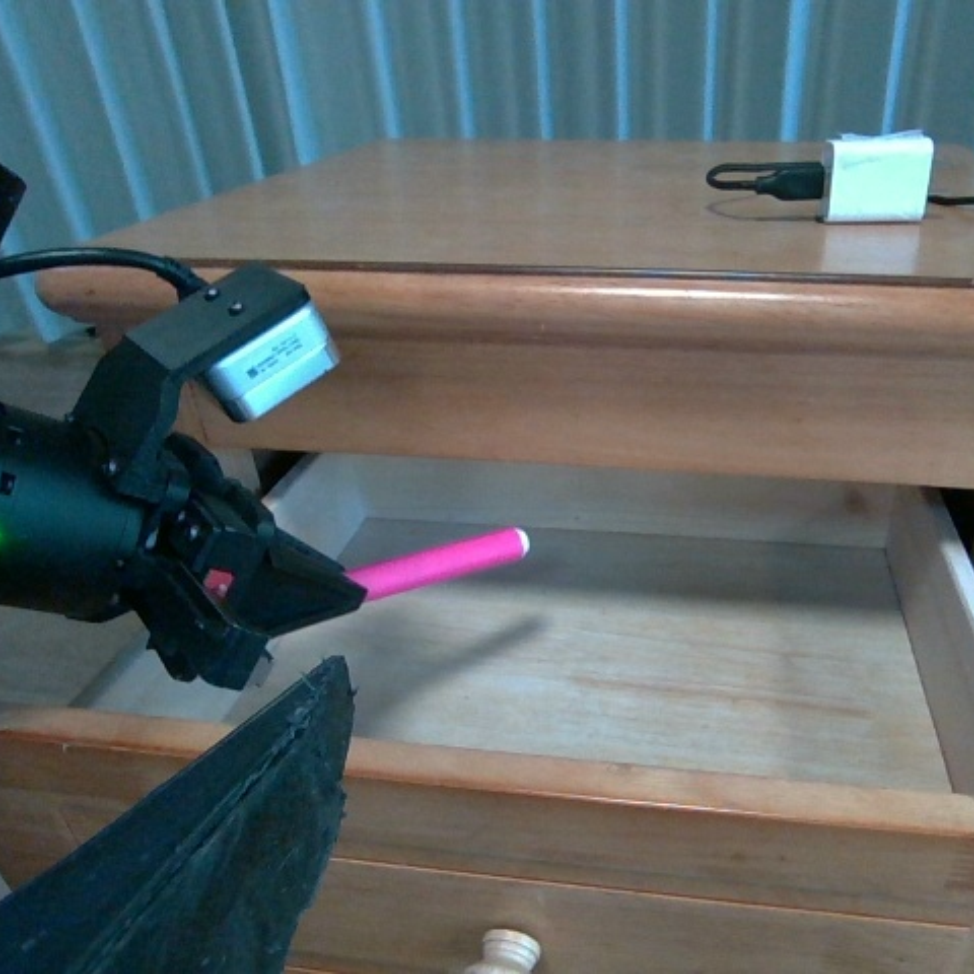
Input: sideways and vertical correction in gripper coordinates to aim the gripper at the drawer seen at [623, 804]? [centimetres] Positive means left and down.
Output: (0.3, 11.2)
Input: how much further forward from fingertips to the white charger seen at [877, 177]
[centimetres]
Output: 31.0
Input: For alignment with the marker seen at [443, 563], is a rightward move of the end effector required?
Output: no
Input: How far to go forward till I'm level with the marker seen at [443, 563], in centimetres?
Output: 19.5
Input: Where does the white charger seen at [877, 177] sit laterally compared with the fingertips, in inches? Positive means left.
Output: -4.5
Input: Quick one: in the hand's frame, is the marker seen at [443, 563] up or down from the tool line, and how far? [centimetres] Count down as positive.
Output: 11.8
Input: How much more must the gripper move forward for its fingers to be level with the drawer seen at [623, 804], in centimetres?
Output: 7.2
